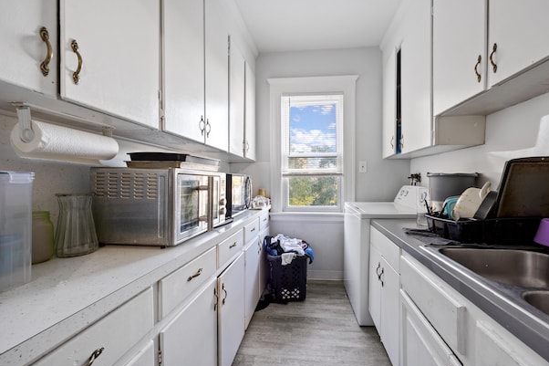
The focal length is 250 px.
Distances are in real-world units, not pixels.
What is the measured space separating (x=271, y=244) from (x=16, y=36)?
2.19 meters

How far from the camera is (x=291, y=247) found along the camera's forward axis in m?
2.44

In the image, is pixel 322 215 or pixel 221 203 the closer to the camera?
pixel 221 203

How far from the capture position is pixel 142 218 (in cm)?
102

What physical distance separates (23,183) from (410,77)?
231 centimetres

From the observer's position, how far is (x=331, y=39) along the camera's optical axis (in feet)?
8.62

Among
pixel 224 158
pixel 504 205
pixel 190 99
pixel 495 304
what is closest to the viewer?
pixel 495 304

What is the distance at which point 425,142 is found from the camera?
1.67m

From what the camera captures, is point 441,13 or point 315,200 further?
point 315,200

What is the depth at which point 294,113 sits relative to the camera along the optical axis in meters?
2.94

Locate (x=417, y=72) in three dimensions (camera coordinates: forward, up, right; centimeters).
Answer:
(178, 82, 105)

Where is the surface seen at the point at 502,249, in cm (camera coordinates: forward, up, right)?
(102, -28, 96)

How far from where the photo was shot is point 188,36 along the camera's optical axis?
134 cm

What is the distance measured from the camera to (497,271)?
3.36 ft

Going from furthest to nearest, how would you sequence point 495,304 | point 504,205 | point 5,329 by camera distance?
point 504,205 → point 495,304 → point 5,329

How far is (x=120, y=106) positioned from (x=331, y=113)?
7.94 ft

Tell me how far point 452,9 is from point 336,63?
1611 mm

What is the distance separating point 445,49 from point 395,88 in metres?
0.99

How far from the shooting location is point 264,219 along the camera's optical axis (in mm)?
2552

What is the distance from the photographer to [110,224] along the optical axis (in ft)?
3.38

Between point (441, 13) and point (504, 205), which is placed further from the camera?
point (441, 13)

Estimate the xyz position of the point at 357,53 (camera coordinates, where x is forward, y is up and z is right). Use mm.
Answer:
(2790, 1497, 965)

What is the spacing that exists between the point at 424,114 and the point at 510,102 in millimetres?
463
